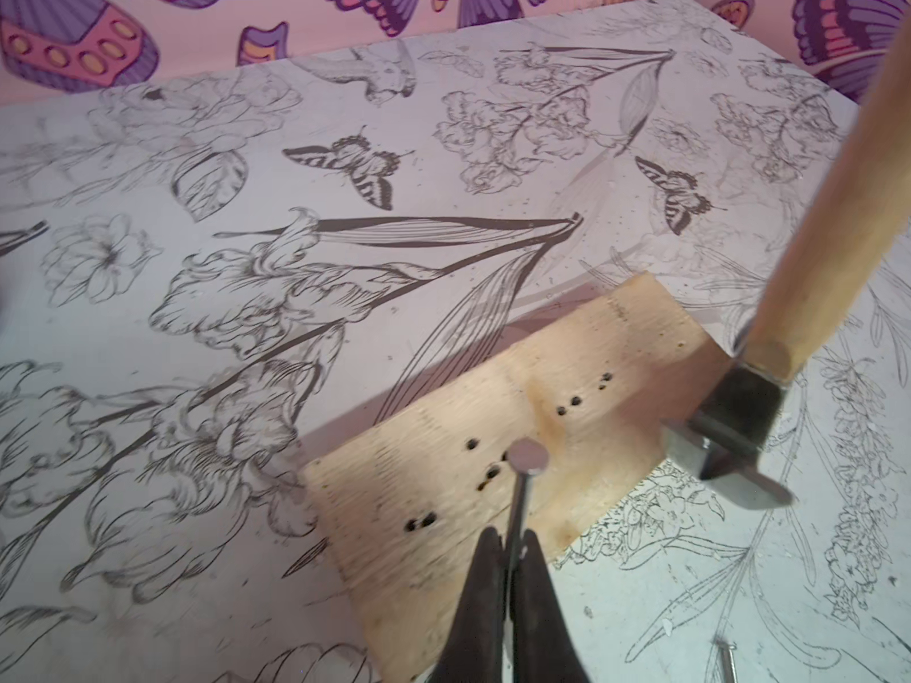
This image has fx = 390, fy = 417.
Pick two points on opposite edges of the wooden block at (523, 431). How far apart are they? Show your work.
Actual size: about 19.8 cm
Edge pixels: (346, 585), (674, 301)
Apparent size = sqrt((674 - 346)^2 + (585 - 301)^2) = 434 px
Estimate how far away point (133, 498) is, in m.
0.169
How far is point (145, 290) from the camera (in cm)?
21.8
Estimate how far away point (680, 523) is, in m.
0.198
